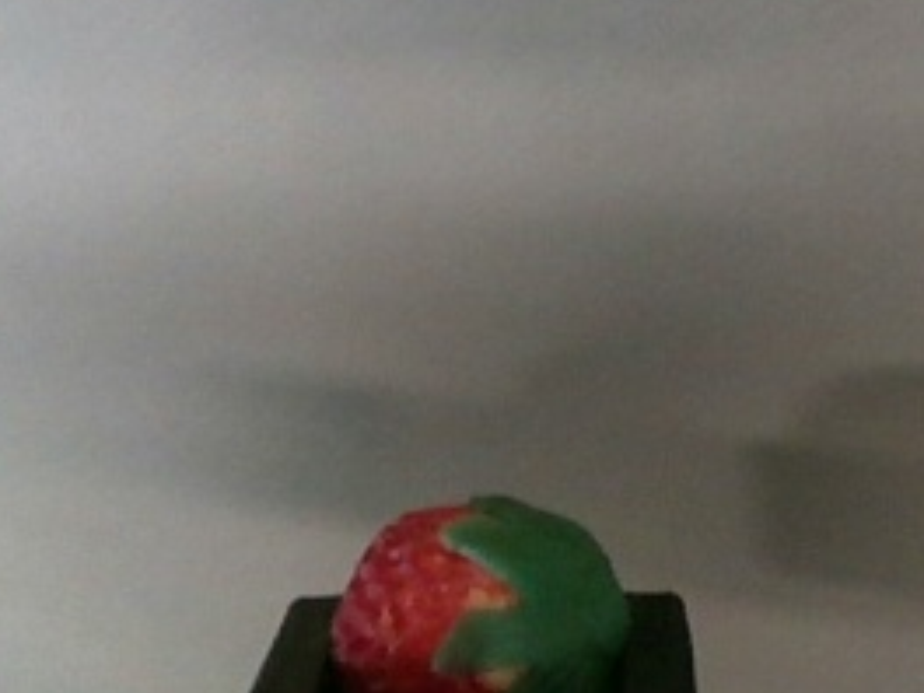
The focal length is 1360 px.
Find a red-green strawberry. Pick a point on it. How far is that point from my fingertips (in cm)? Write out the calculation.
Where the fingertips would meet: at (486, 670), depth ≈ 16.4 cm
Red-green strawberry: at (484, 610), depth ≈ 13.6 cm
Ahead = object depth − fingertip depth = 13.6 − 16.4 = -2.8 cm
Right of the fingertips ≈ 0.2 cm
Down from the fingertips ≈ -1.6 cm
Total distance = √(ahead² + right² + down²) = √((-2.8)² + 0.2² + (-1.6)²) = 3.2 cm
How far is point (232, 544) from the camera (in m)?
0.262
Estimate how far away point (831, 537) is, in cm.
20.0
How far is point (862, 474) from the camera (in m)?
0.194
